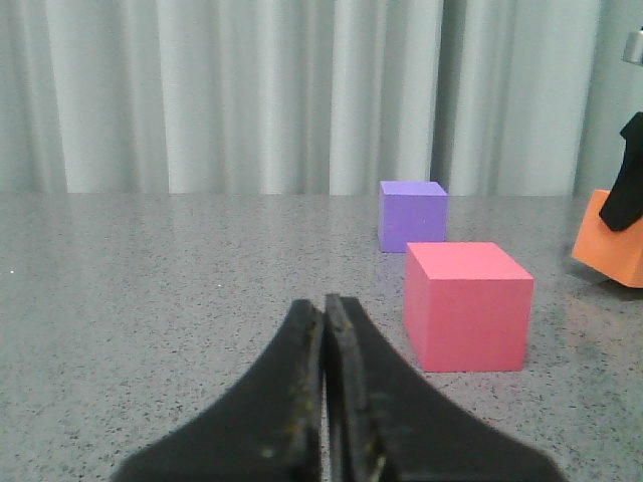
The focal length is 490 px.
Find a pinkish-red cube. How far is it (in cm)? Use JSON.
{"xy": [467, 291], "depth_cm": 28.1}
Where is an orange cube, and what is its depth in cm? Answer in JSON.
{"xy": [615, 253], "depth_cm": 39.4}
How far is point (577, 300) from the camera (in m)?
0.391
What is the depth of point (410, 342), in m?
0.326
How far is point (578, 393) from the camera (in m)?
0.279
